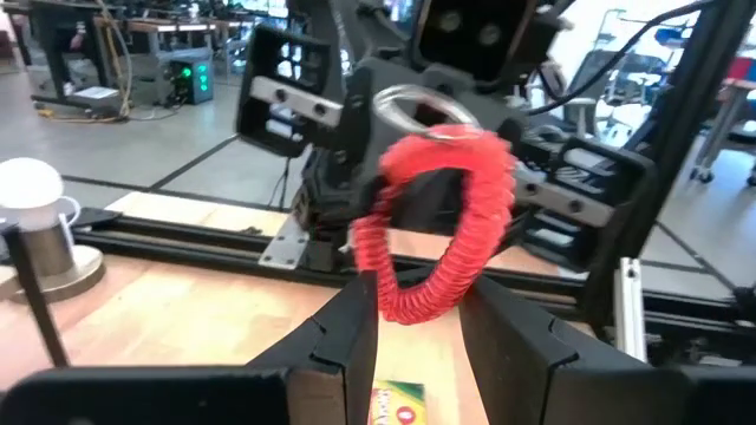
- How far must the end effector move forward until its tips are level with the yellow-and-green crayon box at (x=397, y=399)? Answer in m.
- 0.184 m
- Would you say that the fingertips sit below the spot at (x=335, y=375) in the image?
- no
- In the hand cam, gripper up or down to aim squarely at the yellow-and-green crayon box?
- down
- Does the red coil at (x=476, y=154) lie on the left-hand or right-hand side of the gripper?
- right
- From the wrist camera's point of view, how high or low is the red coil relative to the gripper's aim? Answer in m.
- 0.038 m up
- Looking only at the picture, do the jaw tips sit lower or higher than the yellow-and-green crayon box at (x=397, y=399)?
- higher
